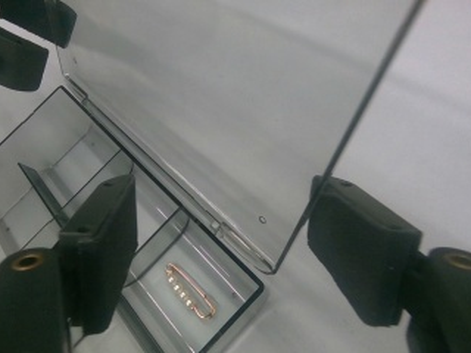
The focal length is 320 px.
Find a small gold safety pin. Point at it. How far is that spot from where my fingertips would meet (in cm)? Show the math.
Where the fingertips would meet: at (215, 194), depth ≈ 11.2 cm
Small gold safety pin: at (172, 268), depth ≈ 18.7 cm
Ahead = object depth − fingertip depth = 18.7 − 11.2 = 7.5 cm
Right of the fingertips ≈ -1.9 cm
Down from the fingertips ≈ 4.7 cm
Straight-line distance = √(ahead² + right² + down²) = √(7.5² + (-1.9)² + 4.7²) = 9.1 cm
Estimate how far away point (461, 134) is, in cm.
16.8
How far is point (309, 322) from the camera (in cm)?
15.6
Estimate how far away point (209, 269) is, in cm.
18.1
